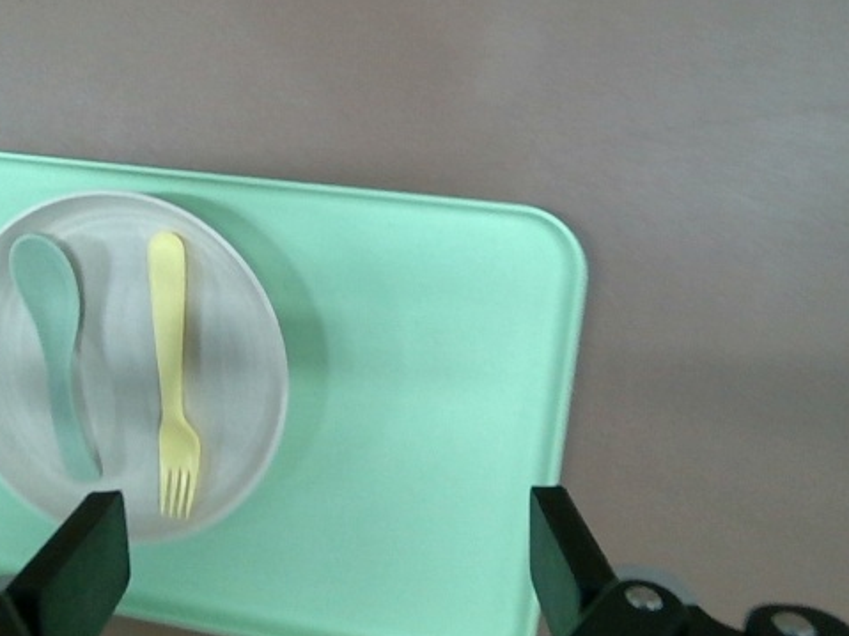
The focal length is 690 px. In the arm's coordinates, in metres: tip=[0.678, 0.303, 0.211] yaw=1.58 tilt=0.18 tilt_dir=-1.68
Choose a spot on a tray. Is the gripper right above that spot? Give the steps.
Tray: pixel (431, 310)
Where the gripper would land: (419, 325)
Offset right in the picture ≈ 0.007 m
Offset up in the picture ≈ 0.008 m
Picture right, in the arm's axes = (cos(yaw), sin(yaw)) = (cos(1.58), sin(1.58)) = (-0.009, 1.000)
Picture up, in the arm's axes = (-sin(yaw), cos(yaw)) = (-1.000, -0.009)
Move = offset right × picture right + offset up × picture up = 0.007 × (-0.009, 1.000) + 0.008 × (-1.000, -0.009) = (-0.008, 0.007) m
Target = tip + move = (0.678, 0.303) + (-0.008, 0.007) = (0.670, 0.310) m
Distance to move = √((-0.008)² + 0.007²) = 0.011 m
Lined up (within 0.02 m)? 0.011 < 0.02, so yes
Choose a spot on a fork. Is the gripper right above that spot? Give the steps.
Fork: pixel (179, 443)
Where the gripper would land: (419, 325)
Offset right in the picture ≈ -0.137 m
Offset up in the picture ≈ -0.071 m
Picture right, in the arm's axes = (cos(yaw), sin(yaw)) = (cos(1.58), sin(1.58)) = (-0.009, 1.000)
Picture up, in the arm's axes = (-sin(yaw), cos(yaw)) = (-1.000, -0.009)
Move = offset right × picture right + offset up × picture up = -0.137 × (-0.009, 1.000) + (-0.071) × (-1.000, -0.009) = (0.072, -0.136) m
Target = tip + move = (0.678, 0.303) + (0.072, -0.136) = (0.750, 0.167) m
Distance to move = √(0.072² + (-0.136)²) = 0.154 m
Lined up (within 0.02 m)? 0.154 ≥ 0.02, so no
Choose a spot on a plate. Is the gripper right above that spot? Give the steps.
Plate: pixel (105, 229)
Where the gripper would land: (419, 325)
Offset right in the picture ≈ -0.175 m
Offset up in the picture ≈ 0.052 m
Picture right, in the arm's axes = (cos(yaw), sin(yaw)) = (cos(1.58), sin(1.58)) = (-0.009, 1.000)
Picture up, in the arm's axes = (-sin(yaw), cos(yaw)) = (-1.000, -0.009)
Move = offset right × picture right + offset up × picture up = -0.175 × (-0.009, 1.000) + 0.052 × (-1.000, -0.009) = (-0.050, -0.175) m
Target = tip + move = (0.678, 0.303) + (-0.050, -0.175) = (0.628, 0.128) m
Distance to move = √((-0.050)² + (-0.175)²) = 0.182 m
Lined up (within 0.02 m)? 0.182 ≥ 0.02, so no
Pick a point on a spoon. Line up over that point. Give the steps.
Spoon: pixel (45, 282)
Where the gripper would land: (419, 325)
Offset right in the picture ≈ -0.207 m
Offset up in the picture ≈ 0.023 m
Picture right, in the arm's axes = (cos(yaw), sin(yaw)) = (cos(1.58), sin(1.58)) = (-0.009, 1.000)
Picture up, in the arm's axes = (-sin(yaw), cos(yaw)) = (-1.000, -0.009)
Move = offset right × picture right + offset up × picture up = -0.207 × (-0.009, 1.000) + 0.023 × (-1.000, -0.009) = (-0.021, -0.207) m
Target = tip + move = (0.678, 0.303) + (-0.021, -0.207) = (0.657, 0.096) m
Distance to move = √((-0.021)² + (-0.207)²) = 0.208 m
Already lined up (within 0.02 m)? 0.208 ≥ 0.02, so no
